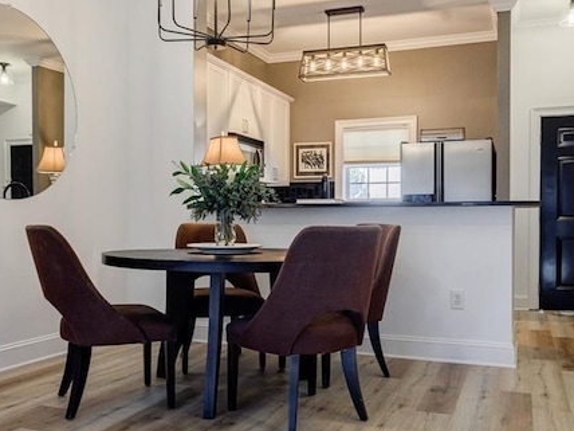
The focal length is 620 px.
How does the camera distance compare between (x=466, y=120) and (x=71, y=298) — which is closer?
(x=71, y=298)

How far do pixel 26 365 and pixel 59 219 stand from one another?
0.91m

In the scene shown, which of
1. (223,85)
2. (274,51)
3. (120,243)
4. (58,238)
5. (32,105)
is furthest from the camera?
(274,51)

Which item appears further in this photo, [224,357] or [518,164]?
[518,164]

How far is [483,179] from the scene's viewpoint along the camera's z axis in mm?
5570

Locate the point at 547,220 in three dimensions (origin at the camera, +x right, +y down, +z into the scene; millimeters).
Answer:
(2504, 56, 6078)

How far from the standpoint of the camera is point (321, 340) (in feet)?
8.07

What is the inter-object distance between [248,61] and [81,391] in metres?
4.98

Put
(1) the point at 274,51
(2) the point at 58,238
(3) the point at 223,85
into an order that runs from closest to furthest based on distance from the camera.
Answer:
(2) the point at 58,238, (3) the point at 223,85, (1) the point at 274,51

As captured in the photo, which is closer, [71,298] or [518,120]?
[71,298]

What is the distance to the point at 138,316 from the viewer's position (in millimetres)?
2676

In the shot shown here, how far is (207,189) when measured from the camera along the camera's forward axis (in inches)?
114

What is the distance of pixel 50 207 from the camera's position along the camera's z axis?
12.3ft

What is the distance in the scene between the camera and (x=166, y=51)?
14.4ft

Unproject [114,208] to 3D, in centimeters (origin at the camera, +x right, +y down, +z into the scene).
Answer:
(-121, -5, 432)

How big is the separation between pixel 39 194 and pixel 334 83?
422 centimetres

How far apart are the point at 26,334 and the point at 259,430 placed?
1.82m

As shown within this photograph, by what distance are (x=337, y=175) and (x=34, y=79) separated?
13.2ft

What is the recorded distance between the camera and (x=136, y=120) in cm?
443

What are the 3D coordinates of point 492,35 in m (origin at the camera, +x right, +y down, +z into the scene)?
(2.08, -1.82, 6.46)

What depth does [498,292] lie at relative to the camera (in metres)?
3.70

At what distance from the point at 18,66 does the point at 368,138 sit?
4233mm

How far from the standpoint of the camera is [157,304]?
173 inches
